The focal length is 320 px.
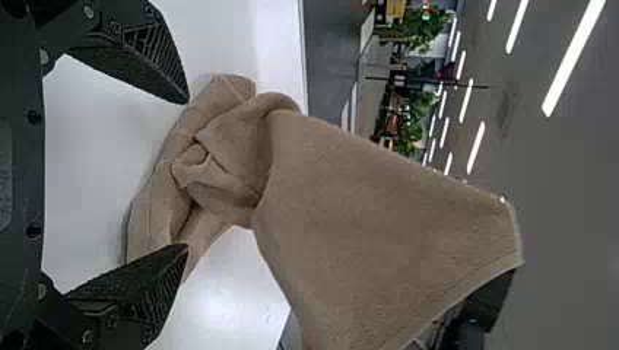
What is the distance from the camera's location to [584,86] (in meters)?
3.113

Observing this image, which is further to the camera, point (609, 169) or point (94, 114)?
point (609, 169)

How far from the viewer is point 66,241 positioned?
0.218 metres

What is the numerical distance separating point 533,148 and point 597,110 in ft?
4.050

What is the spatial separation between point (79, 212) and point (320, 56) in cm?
375.7

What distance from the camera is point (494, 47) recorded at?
20.888ft

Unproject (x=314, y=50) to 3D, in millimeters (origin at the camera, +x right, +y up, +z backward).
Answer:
(54, 1355, -3458)

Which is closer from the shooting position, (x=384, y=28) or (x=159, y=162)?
(x=159, y=162)

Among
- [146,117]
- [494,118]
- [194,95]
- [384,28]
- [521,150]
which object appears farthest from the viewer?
[384,28]

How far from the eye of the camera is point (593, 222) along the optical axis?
2736mm

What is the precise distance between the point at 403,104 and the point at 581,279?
9.448 meters

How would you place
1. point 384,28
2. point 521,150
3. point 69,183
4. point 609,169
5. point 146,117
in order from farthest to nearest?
point 384,28 > point 521,150 > point 609,169 > point 146,117 > point 69,183

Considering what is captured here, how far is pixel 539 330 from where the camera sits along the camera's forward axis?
131.88 inches

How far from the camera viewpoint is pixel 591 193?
2.798 m

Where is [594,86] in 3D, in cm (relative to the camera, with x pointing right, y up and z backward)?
(269.4, 82.3, -295.7)

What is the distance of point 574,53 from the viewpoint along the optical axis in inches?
131.73

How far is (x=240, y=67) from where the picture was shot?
0.404 metres

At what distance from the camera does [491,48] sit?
21.625ft

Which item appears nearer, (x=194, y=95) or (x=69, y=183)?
(x=69, y=183)

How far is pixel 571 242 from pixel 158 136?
386.0 cm

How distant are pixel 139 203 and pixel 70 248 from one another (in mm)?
62

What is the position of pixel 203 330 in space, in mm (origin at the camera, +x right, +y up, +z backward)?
(-140, -208, -416)

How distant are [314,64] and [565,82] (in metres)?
2.792
